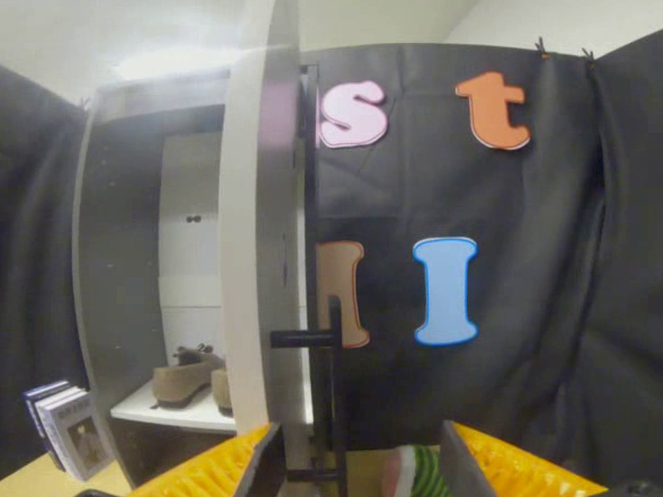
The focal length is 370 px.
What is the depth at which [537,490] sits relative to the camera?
0.07 meters

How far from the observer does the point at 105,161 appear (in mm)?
547

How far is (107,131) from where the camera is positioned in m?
0.54

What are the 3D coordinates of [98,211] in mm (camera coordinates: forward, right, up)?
(537, -396, 82)

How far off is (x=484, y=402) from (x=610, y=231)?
0.58 m

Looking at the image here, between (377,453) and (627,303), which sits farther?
(377,453)

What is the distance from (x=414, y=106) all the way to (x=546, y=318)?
2.173 feet

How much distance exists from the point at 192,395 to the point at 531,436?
859mm

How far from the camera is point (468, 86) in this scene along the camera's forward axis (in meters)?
0.80

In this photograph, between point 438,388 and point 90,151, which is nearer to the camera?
point 90,151

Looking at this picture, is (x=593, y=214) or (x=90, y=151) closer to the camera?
(x=90, y=151)

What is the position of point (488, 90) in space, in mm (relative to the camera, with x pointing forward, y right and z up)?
(788, 376, 465)

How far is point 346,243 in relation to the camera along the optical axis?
84.6cm

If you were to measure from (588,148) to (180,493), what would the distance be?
98.8 centimetres

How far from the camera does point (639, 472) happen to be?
16.27 inches

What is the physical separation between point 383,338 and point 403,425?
0.28m

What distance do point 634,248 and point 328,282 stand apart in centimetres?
70.3

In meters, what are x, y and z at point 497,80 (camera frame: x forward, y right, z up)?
(0.782, 0.403, 0.504)

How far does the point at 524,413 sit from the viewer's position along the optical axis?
0.76 m

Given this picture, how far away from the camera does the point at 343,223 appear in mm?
848

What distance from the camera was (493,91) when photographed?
0.79 m
